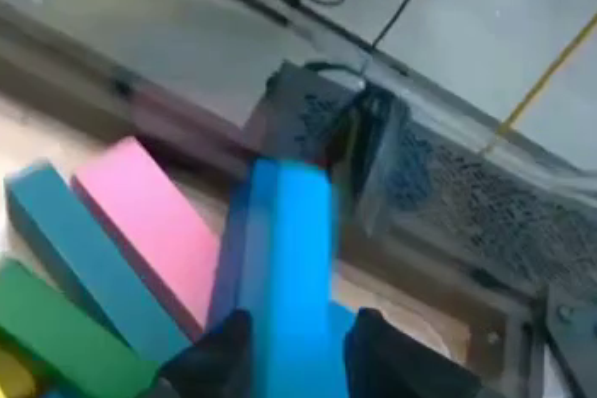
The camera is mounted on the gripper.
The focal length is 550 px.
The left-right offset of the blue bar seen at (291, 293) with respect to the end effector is 0.2 centimetres left.
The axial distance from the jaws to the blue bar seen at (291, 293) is 1.6 centimetres.
